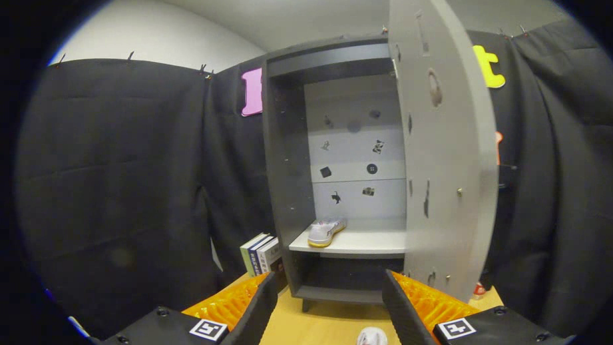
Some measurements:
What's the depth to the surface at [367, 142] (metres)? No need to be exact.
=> 0.76 metres
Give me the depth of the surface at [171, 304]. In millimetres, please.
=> 774 millimetres
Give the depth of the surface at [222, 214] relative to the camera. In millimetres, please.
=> 1109 millimetres
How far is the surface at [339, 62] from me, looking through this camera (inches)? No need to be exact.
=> 20 inches
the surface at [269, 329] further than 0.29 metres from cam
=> yes
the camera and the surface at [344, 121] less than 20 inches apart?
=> no
